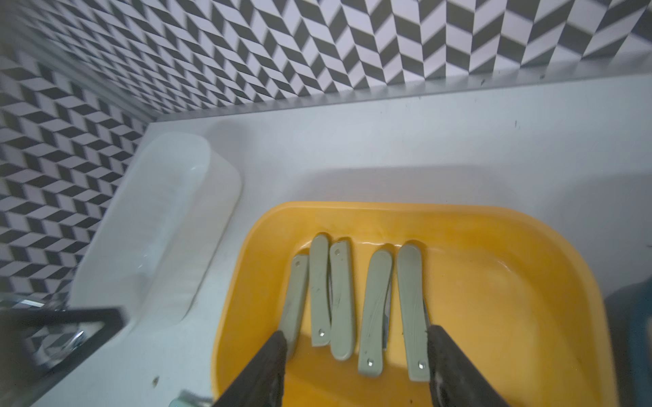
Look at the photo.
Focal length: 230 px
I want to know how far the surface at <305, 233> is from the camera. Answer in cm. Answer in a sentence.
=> The range from the camera to the surface at <305, 233> is 24.7 cm.
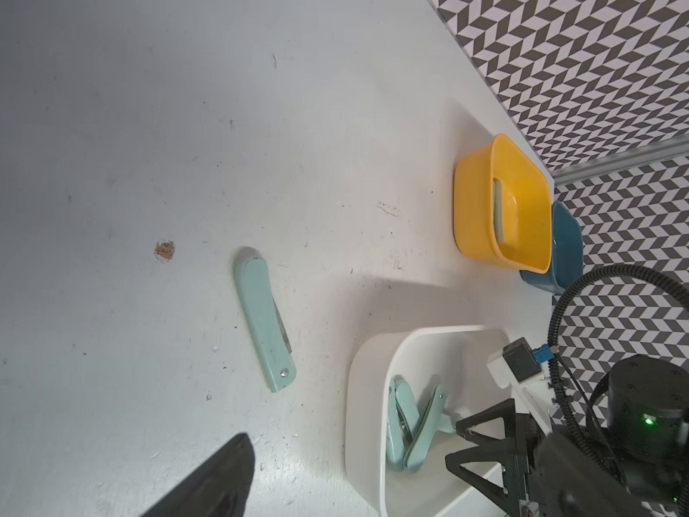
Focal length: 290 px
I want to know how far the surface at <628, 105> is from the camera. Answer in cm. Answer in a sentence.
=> The range from the camera to the surface at <628, 105> is 52.1 cm.
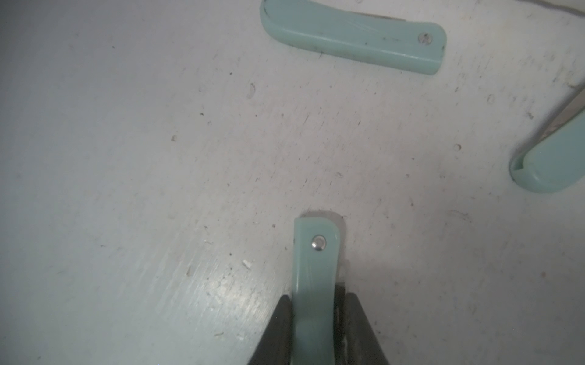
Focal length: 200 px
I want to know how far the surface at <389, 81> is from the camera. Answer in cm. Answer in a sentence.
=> The range from the camera to the surface at <389, 81> is 10.6 cm.
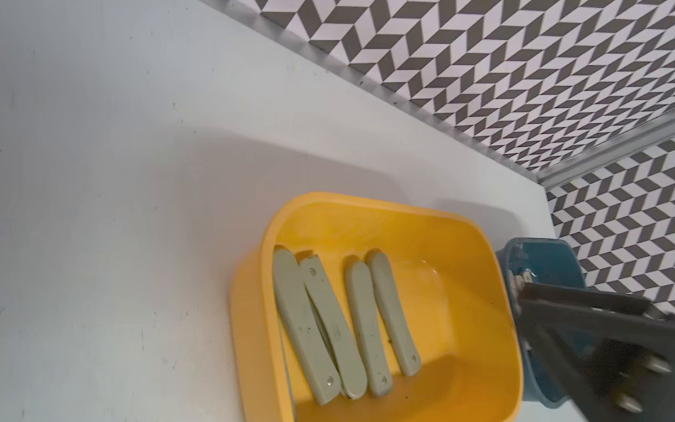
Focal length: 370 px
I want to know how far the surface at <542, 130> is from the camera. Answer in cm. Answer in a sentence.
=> The range from the camera to the surface at <542, 130> is 60.2 cm.
